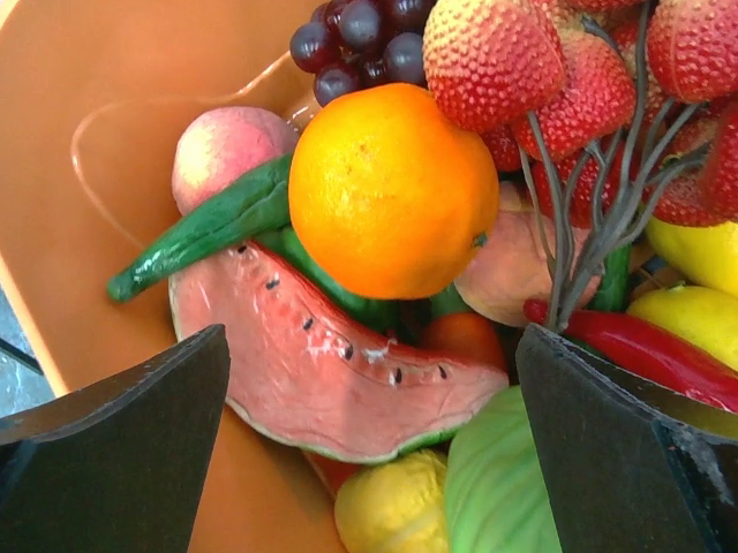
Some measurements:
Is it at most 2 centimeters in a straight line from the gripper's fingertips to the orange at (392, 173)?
Nope.

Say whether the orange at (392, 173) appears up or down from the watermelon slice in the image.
Up.

